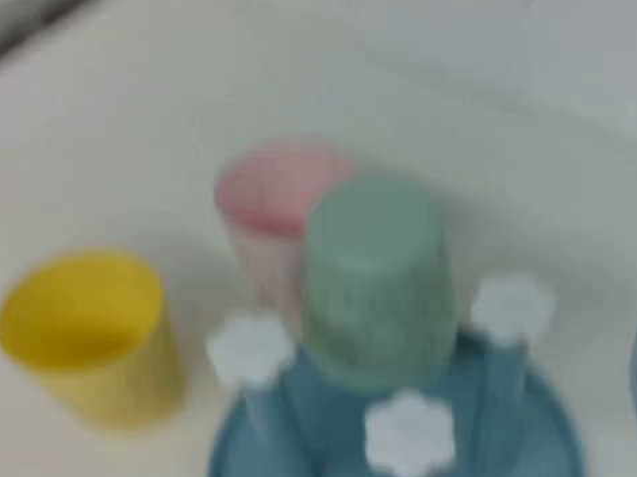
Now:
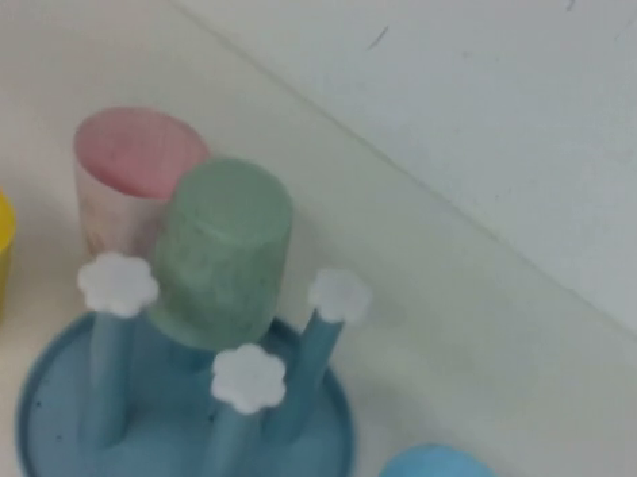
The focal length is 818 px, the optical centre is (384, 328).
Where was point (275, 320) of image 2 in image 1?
[460, 333]
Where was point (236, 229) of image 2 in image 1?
[374, 255]
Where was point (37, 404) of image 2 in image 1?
[228, 471]
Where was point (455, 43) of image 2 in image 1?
out of view
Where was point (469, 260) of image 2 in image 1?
out of view
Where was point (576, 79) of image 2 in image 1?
out of view
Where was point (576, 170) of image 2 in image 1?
out of view
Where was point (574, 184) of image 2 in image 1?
out of view
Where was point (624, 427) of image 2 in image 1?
out of view
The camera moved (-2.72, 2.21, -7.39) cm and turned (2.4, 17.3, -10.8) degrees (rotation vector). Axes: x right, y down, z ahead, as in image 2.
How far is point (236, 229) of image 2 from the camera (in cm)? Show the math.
Match in image 1: (374, 255)
Lens distortion: small
With the camera's turn undone = (374, 255) rotated by (-2.4, -17.3, 10.8) degrees = (132, 262)
Parallax in x = 132 - 236 = -104 px
Pixels from centre = 132 - 384 = -252 px
Depth = (focal length * move right - pixels from centre * move ahead) / parallax = (818 * (-2.72) - (-252) * (-7.39)) / (-104) = (-2224.96 - 1862.28) / (-104) = -4087.24 / (-104) = 39.3 cm
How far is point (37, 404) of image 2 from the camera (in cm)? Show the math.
Match in image 1: (228, 471)
Lens distortion: small
With the camera's turn undone = (228, 471) rotated by (-2.4, -17.3, 10.8) degrees = (-86, 465)
Parallax in x = -86 - 37 = -123 px
Pixels from centre = -86 - 384 = -470 px
Depth = (focal length * move right - pixels from centre * move ahead) / parallax = (818 * (-2.72) - (-470) * (-7.39)) / (-123) = (-2224.96 - 3473.3) / (-123) = -5698.26 / (-123) = 46.3 cm
